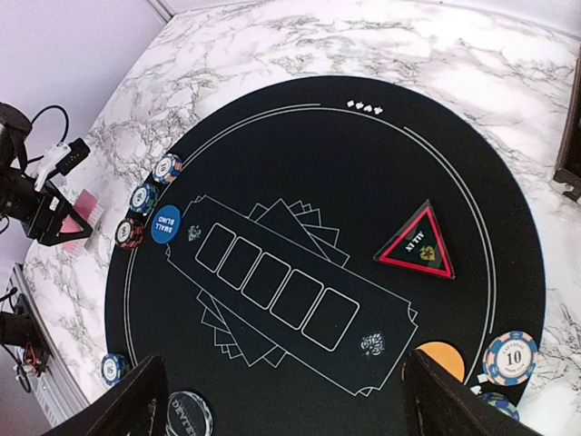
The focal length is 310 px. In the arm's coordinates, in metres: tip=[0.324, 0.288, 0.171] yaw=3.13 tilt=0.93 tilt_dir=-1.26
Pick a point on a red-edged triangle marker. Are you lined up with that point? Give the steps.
Red-edged triangle marker: pixel (416, 249)
Spot straight below the gripper: (362, 354)
Error right in the picture ≈ 0.051 m
Error up in the picture ≈ 0.079 m
Picture right, in the arm's axes = (cos(yaw), sin(yaw)) = (cos(3.13), sin(3.13)) = (-1.000, 0.012)
Picture up, in the arm's axes = (-sin(yaw), cos(yaw)) = (-0.012, -1.000)
Move = error right · picture right + error up · picture up = 0.051 · (-1.000, 0.012) + 0.079 · (-0.012, -1.000) = (-0.052, -0.078) m
Target = tip + move = (0.324, 0.288) + (-0.052, -0.078) = (0.272, 0.210) m
Distance to move = √((-0.052)² + (-0.078)²) = 0.094 m
Lined up (within 0.02 m)? 0.094 ≥ 0.02, so no
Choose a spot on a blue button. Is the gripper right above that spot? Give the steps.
Blue button: pixel (168, 218)
Spot straight below the gripper: (362, 354)
Error right in the picture ≈ -0.214 m
Error up in the picture ≈ 0.153 m
Picture right, in the arm's axes = (cos(yaw), sin(yaw)) = (cos(3.13), sin(3.13)) = (-1.000, 0.012)
Picture up, in the arm's axes = (-sin(yaw), cos(yaw)) = (-0.012, -1.000)
Move = error right · picture right + error up · picture up = -0.214 · (-1.000, 0.012) + 0.153 · (-0.012, -1.000) = (0.212, -0.156) m
Target = tip + move = (0.324, 0.288) + (0.212, -0.156) = (0.536, 0.132) m
Distance to move = √(0.212² + (-0.156)²) = 0.263 m
Lined up (within 0.02 m)? 0.263 ≥ 0.02, so no
